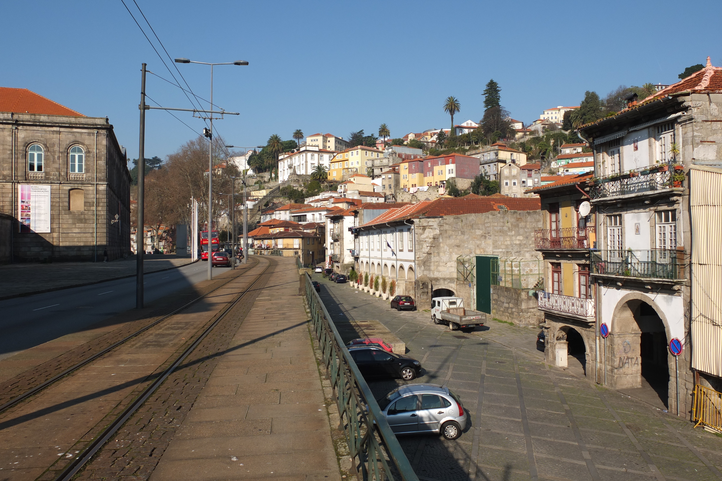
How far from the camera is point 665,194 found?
687 inches

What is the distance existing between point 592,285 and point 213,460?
68.7 ft

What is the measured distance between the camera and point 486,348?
27.1 meters

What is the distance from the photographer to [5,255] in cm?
4434

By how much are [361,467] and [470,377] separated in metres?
17.2

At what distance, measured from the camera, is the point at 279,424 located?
257 inches

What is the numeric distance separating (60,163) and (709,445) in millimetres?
55633

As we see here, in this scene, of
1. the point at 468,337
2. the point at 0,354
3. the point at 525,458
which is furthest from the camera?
the point at 468,337

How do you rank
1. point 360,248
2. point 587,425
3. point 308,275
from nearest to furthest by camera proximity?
point 587,425 < point 308,275 < point 360,248

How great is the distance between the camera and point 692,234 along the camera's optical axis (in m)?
16.5

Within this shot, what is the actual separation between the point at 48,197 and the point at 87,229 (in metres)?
4.69

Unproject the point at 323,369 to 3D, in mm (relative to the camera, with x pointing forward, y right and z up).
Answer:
(9352, -745, -2561)

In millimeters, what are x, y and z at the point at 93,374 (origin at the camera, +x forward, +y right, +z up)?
(9164, -5219, -2601)

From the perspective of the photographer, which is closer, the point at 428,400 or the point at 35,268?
the point at 428,400

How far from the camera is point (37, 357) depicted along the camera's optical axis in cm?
1062

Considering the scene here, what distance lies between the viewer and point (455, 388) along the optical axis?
63.3 ft

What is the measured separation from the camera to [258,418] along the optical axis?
6777mm

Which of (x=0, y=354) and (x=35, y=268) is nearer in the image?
(x=0, y=354)

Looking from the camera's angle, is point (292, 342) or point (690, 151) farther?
point (690, 151)

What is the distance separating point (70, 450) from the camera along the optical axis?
220 inches

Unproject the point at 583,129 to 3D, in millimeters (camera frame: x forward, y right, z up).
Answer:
(22203, 10505, 5229)

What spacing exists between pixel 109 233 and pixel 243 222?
682 inches

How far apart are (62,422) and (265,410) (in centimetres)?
277
